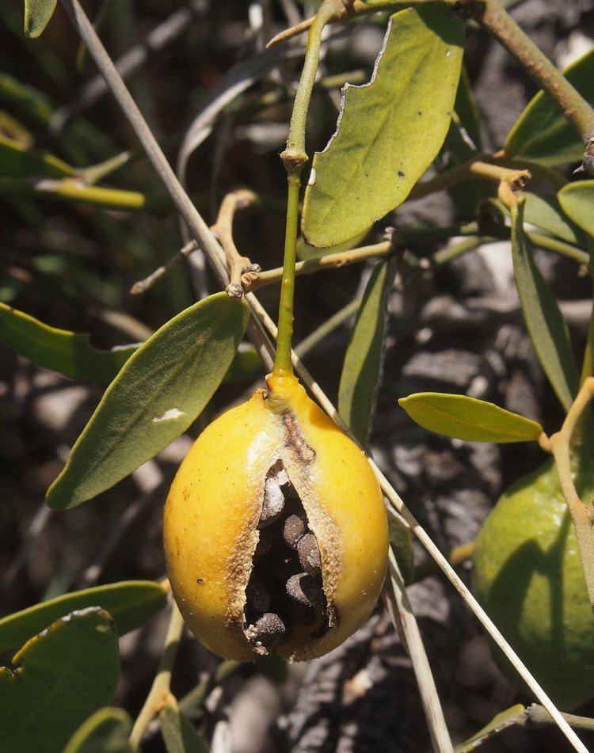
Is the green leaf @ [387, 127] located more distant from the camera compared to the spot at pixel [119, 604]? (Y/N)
N

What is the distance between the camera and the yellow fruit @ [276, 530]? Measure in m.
About 0.229 m

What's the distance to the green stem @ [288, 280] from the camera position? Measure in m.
About 0.213 m

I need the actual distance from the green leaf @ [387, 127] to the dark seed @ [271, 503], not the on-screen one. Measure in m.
About 0.075 m

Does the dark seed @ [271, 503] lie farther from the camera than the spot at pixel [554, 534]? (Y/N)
N

